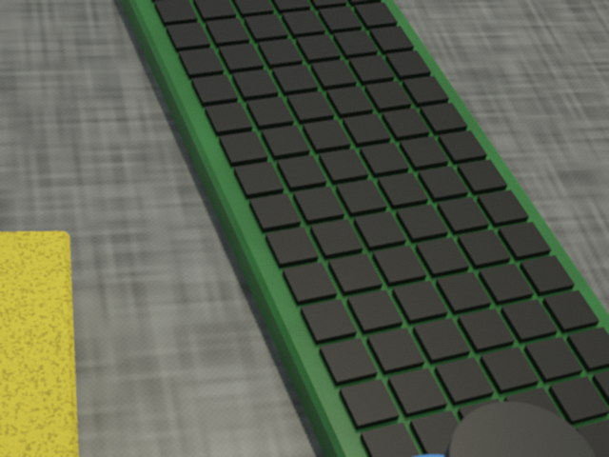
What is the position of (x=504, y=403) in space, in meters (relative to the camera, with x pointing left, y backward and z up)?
(-0.040, -0.237, -0.035)

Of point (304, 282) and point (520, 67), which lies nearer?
point (304, 282)

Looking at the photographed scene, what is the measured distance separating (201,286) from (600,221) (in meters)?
0.18

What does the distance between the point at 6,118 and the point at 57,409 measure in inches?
6.77

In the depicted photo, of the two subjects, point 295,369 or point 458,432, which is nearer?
point 458,432

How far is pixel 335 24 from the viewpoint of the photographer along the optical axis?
1.844 feet

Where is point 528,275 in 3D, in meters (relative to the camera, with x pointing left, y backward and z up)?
(-0.088, -0.468, -0.019)

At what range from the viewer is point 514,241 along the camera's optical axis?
479mm

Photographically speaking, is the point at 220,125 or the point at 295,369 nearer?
the point at 295,369

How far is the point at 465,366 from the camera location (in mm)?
431

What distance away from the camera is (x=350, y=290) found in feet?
1.47

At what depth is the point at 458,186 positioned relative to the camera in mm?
497

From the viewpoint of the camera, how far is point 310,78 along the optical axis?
20.91 inches

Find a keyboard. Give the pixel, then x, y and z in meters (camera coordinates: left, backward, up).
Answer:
[375, 223], at (-0.028, -0.474, 0.002)

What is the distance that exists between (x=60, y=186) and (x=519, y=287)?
18.9cm

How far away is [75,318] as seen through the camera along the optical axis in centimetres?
44.0

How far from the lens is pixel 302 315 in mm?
438

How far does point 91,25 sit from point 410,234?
0.19 metres
